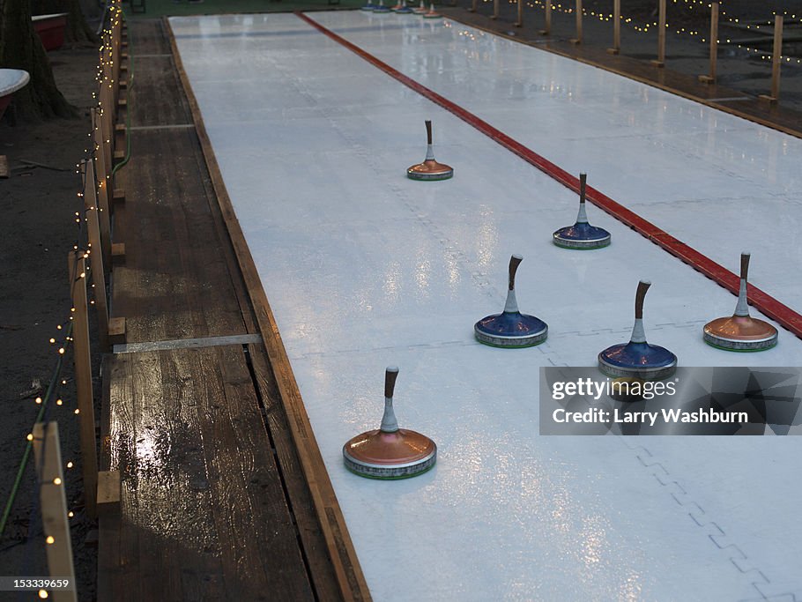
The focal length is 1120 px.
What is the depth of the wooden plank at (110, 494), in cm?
424.6
